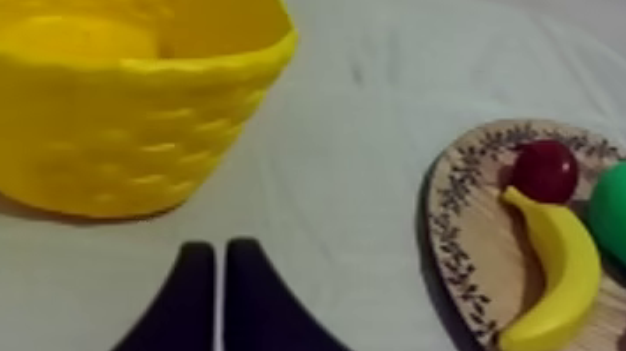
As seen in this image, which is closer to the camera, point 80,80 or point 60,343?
point 80,80

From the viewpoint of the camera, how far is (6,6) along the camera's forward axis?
1.451ft

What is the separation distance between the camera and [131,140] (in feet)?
1.027

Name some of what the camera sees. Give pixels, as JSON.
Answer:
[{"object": "basket", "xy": [110, 46]}]

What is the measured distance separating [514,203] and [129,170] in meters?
0.274

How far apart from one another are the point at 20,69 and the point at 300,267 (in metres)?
0.192

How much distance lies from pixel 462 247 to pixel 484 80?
0.241m

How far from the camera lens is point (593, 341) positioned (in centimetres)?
40.2

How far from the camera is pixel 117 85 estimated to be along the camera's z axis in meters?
0.283

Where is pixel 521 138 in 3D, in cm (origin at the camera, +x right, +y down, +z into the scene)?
(17.1, -2.8, 54.2)

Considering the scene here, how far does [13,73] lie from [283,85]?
26.7cm

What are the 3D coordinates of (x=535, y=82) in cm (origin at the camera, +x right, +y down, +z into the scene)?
(22.2, -8.8, 64.7)

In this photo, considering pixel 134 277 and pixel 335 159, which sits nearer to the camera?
pixel 134 277

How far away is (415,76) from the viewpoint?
0.583 m

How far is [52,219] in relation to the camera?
352 millimetres

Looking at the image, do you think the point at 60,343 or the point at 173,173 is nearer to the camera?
the point at 60,343

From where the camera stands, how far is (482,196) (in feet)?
1.542

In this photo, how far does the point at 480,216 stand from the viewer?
1.492ft
